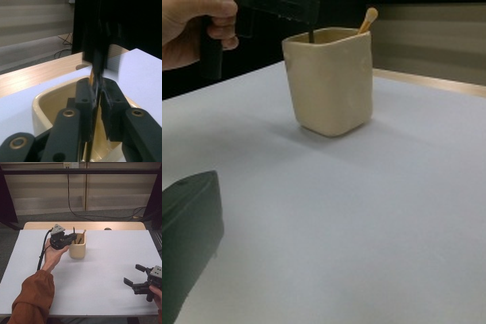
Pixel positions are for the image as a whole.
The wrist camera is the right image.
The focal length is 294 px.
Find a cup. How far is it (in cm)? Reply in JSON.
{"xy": [329, 81], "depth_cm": 31.3}
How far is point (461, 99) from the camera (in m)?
0.412
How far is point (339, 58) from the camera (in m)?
0.305
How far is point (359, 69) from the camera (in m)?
0.329
